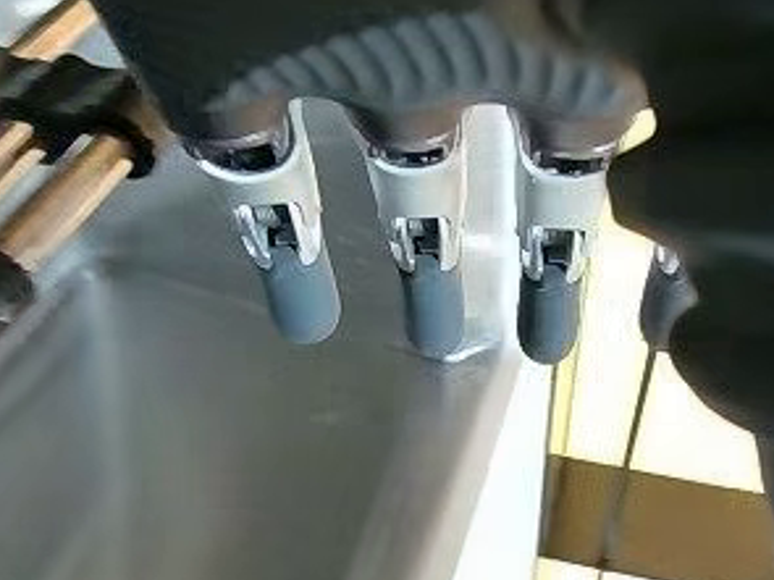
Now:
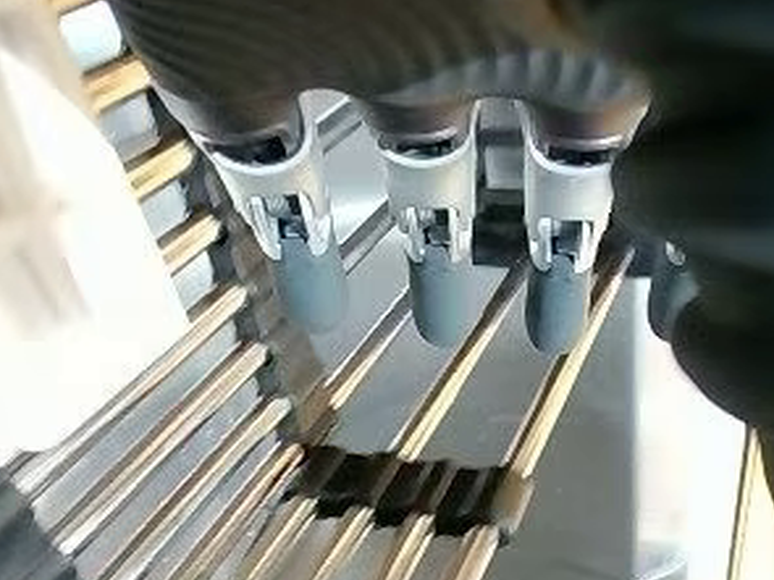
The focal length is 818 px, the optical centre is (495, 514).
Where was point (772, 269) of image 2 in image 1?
on the gripper
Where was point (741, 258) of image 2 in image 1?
on the gripper
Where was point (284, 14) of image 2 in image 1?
on the gripper
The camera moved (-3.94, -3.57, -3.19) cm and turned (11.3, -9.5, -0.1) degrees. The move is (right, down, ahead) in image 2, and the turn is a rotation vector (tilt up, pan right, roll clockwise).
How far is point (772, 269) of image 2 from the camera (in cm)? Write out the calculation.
Same point in image 1: it moves with the camera, so can't triangulate
Estimated depth ≈ 5.7 cm
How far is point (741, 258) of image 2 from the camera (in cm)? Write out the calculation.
Same point in image 1: it moves with the camera, so can't triangulate
Estimated depth ≈ 5.8 cm
